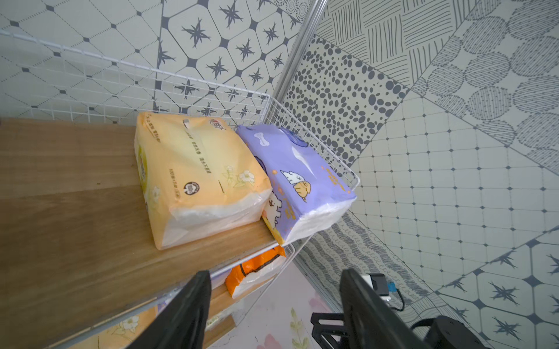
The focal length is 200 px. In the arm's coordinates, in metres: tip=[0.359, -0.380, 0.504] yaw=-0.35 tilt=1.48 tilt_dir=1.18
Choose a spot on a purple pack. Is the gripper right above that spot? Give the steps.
Purple pack: at (309, 200)
Going straight down, the gripper lands at: (235, 338)
Error right in the image ~ 0.038 m
Error up in the image ~ 0.085 m
Image right, in the arm's axes = (cos(yaw), sin(yaw)) = (cos(-0.35), sin(-0.35)) = (0.939, -0.343)
Image up, in the arm's axes = (-sin(yaw), cos(yaw)) = (0.343, 0.939)
Move = error right * image right + error up * image up = 0.038 * (0.939, -0.343) + 0.085 * (0.343, 0.939) = (0.065, 0.067) m
Goal = tip + move = (0.359, -0.380) + (0.065, 0.067) = (0.424, -0.313) m
Distance to move = sqrt(0.065**2 + 0.067**2) = 0.093 m
Lined up (within 0.02 m)? 0.093 >= 0.02, so no
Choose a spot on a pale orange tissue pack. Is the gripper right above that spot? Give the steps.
Pale orange tissue pack: at (204, 181)
Going straight down, the gripper lands at: (235, 338)
Error right in the image ~ -0.054 m
Error up in the image ~ 0.077 m
Image right, in the arm's axes = (cos(yaw), sin(yaw)) = (cos(-0.35), sin(-0.35)) = (0.939, -0.343)
Image up, in the arm's axes = (-sin(yaw), cos(yaw)) = (0.343, 0.939)
Move = error right * image right + error up * image up = -0.054 * (0.939, -0.343) + 0.077 * (0.343, 0.939) = (-0.024, 0.091) m
Goal = tip + move = (0.359, -0.380) + (-0.024, 0.091) = (0.335, -0.289) m
Distance to move = sqrt((-0.024)**2 + 0.091**2) = 0.094 m
Lined up (within 0.02 m)? 0.094 >= 0.02, so no
